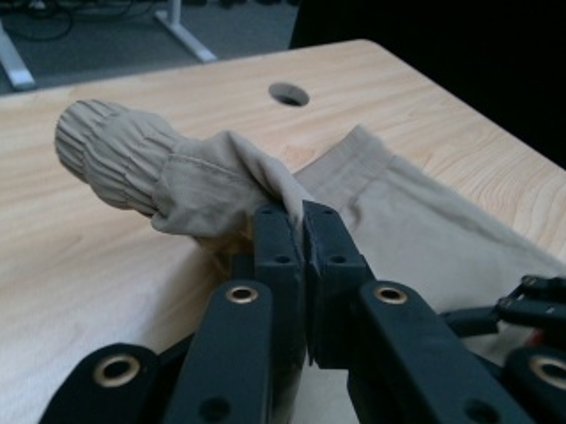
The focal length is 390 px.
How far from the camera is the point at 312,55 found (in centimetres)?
53.5

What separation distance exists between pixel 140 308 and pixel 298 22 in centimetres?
139.0

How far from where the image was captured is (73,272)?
0.770 feet

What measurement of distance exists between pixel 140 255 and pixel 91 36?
1.736m

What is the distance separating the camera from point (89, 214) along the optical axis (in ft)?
0.875

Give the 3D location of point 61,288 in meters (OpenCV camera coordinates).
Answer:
(-0.137, 0.047, 0.226)

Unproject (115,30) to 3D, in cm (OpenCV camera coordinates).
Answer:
(-75.9, -82.3, 168.3)

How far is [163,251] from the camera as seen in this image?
0.264 m

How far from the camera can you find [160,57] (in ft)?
5.357

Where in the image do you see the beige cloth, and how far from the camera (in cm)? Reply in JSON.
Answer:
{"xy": [234, 189], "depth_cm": 14.1}

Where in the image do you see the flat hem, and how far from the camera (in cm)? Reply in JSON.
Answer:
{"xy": [358, 154], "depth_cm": 38.7}

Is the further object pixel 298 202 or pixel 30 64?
pixel 30 64

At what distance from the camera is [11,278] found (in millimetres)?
221

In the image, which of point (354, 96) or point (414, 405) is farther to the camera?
point (354, 96)

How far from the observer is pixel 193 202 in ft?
0.472

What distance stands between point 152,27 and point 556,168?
5.960 ft

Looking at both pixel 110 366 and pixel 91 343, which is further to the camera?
pixel 91 343

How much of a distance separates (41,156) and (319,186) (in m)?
0.232

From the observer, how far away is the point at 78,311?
22.0 centimetres
